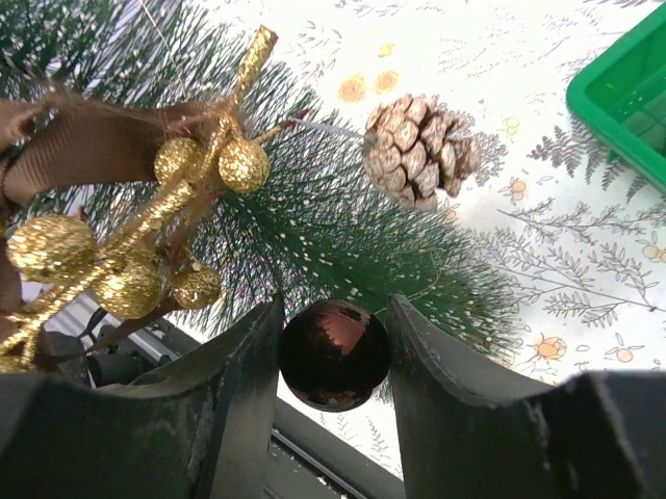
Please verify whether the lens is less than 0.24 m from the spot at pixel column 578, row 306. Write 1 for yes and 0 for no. 0
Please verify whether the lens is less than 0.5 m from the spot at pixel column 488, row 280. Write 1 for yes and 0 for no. 1
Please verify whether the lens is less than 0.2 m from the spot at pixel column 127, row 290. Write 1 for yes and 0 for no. 1
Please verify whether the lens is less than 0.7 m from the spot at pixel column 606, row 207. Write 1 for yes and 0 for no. 1
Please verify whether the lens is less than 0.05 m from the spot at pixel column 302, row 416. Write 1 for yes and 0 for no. 0
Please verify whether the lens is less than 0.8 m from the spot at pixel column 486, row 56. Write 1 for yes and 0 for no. 1
